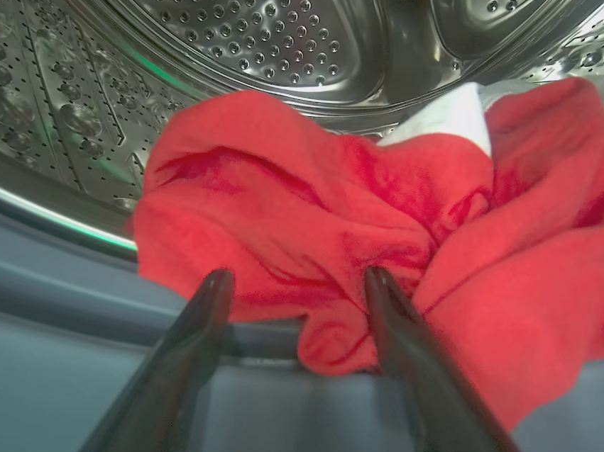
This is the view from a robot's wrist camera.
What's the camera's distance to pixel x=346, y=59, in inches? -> 14 inches
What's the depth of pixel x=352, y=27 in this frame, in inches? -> 13 inches
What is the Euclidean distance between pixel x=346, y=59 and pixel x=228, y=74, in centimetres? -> 12 centimetres
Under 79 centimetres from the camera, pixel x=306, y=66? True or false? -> true
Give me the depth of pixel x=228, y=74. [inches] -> 14 inches
